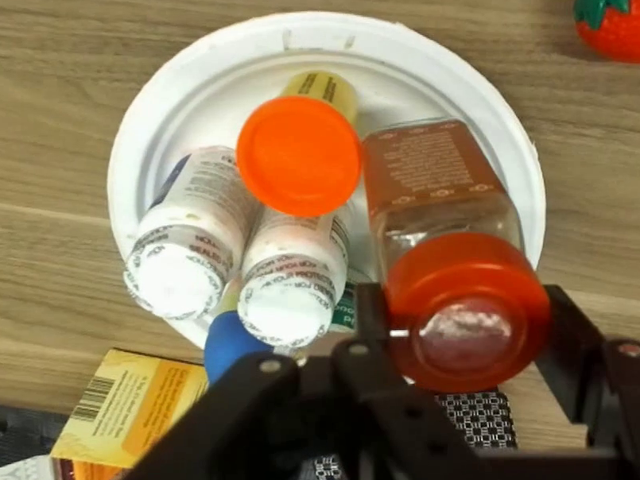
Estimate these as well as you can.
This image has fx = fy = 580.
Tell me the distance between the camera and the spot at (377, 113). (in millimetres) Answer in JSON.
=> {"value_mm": 274}
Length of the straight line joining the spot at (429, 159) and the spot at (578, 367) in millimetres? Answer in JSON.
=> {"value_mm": 83}
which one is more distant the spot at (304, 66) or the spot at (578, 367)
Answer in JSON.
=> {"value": "spot at (304, 66)"}
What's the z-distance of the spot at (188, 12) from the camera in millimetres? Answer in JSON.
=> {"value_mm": 263}
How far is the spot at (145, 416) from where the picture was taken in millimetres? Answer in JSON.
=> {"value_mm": 342}
